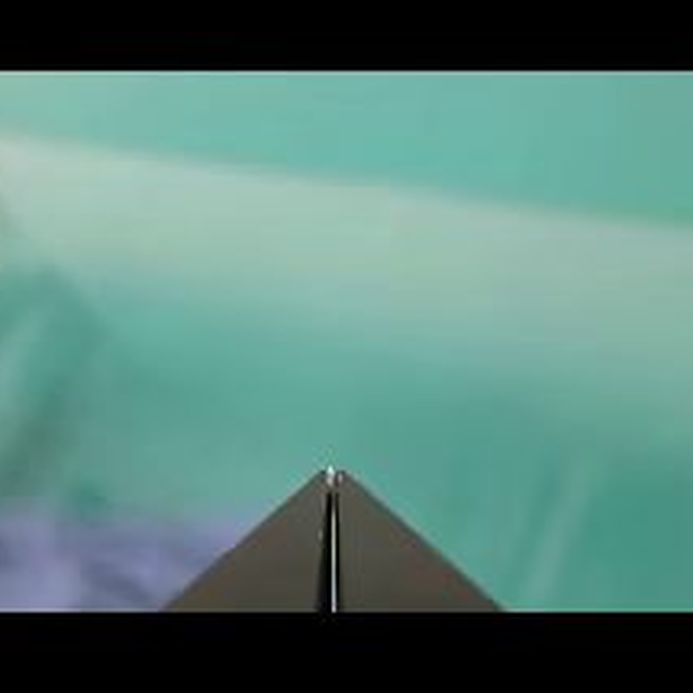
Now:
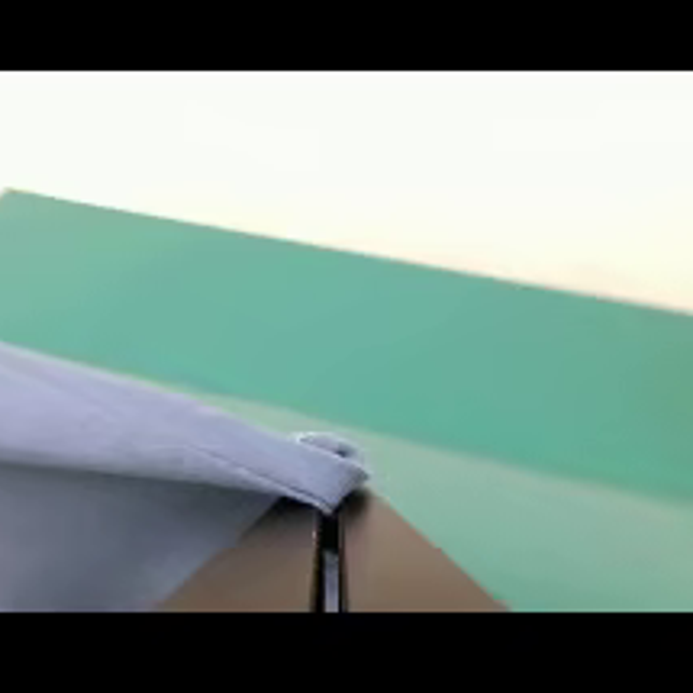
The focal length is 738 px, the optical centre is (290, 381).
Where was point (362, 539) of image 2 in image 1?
on the gripper
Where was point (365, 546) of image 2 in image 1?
on the gripper
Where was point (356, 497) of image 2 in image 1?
on the gripper
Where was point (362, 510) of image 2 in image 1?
on the gripper
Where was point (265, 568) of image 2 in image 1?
on the gripper
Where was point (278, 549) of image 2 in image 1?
on the gripper
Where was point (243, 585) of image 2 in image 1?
on the gripper
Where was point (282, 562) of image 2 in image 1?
on the gripper
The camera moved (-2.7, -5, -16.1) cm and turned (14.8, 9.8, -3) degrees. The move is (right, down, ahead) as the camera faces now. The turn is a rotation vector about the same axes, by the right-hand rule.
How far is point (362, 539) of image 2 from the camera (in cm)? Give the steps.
Match in image 1: it moves with the camera, so can't triangulate
Estimated depth ≈ 13.0 cm
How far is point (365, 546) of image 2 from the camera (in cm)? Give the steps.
Match in image 1: it moves with the camera, so can't triangulate
Estimated depth ≈ 12.7 cm
